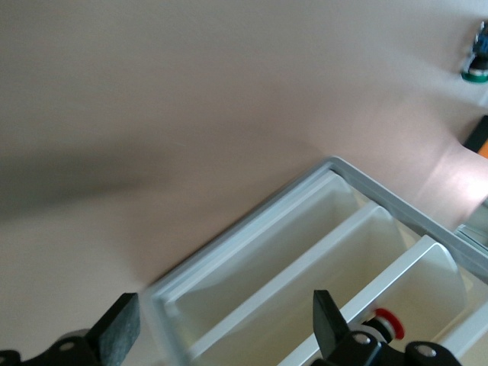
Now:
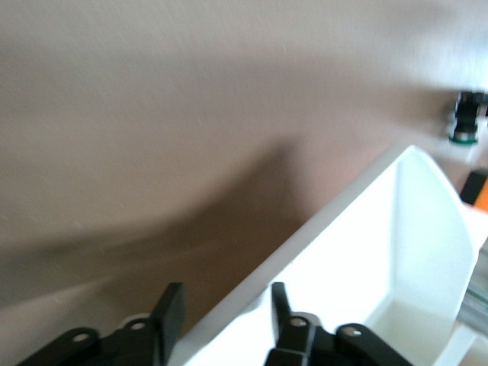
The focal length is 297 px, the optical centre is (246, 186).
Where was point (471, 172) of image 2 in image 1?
[485, 115]
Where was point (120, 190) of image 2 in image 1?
[116, 83]
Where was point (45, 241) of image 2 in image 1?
[51, 122]
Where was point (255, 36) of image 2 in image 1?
out of view
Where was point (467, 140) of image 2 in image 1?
[483, 77]
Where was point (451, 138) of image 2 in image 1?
[465, 74]
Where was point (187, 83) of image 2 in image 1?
out of view
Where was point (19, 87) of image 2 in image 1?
out of view
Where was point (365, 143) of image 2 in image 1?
[366, 68]
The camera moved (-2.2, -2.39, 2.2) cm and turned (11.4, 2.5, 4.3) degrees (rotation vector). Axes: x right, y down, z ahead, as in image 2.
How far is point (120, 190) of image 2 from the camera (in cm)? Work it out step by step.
Match in image 1: (116, 83)
Lens distortion: small
Corrected for the turn = (116, 83) rotated by (-11.4, -2.5, -4.3) degrees = (101, 154)
Parallax in y = 154 - 190 = -36 px
Pixels from centre = 154 - 186 = -32 px
Depth = (focal length * move down - pixels from centre * move ahead) / parallax = (297 * (-2.39) - (-32) * 2.2) / (-36) = (-709.83 - (-70.4)) / (-36) = -639.43 / (-36) = 17.8 cm
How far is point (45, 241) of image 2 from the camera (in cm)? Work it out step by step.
Match in image 1: (51, 122)
Lens distortion: small
Corrected for the turn = (51, 122) rotated by (-11.4, -2.5, -4.3) degrees = (34, 196)
Parallax in y = 196 - 241 = -45 px
Pixels from centre = 196 - 186 = 10 px
Depth = (focal length * move down - pixels from centre * move ahead) / parallax = (297 * (-2.39) - 10 * 2.2) / (-45) = (-709.83 - 22) / (-45) = -731.83 / (-45) = 16.3 cm
